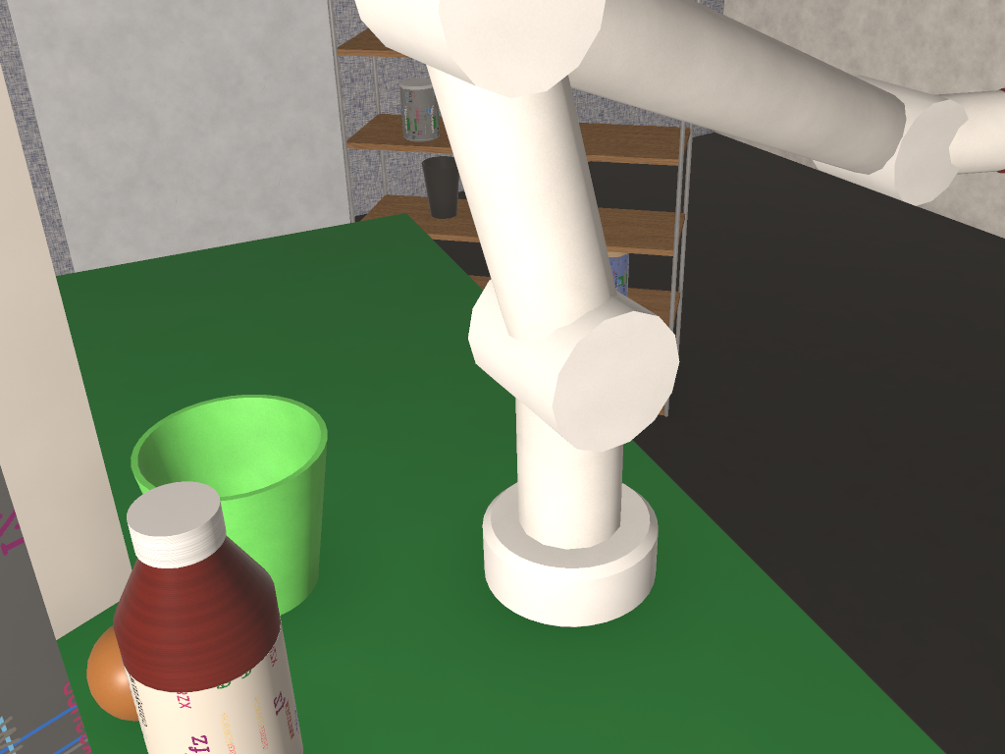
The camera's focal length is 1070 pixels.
Euclidean the bottle at (202, 633)–the cup at (246, 461): 19.2 cm.
more distant: the cup at (246, 461) or the bottle at (202, 633): The cup.
the point at (232, 493) observed depth: 53.8 cm.
depth at the point at (963, 152): 64.1 cm.
farther object (the point at (636, 32) | the point at (63, 612)): The point at (63, 612).
the point at (95, 543) z distance from camera: 49.6 cm.
distance camera to the point at (554, 10): 34.9 cm.
depth of the point at (253, 177): 256.3 cm.
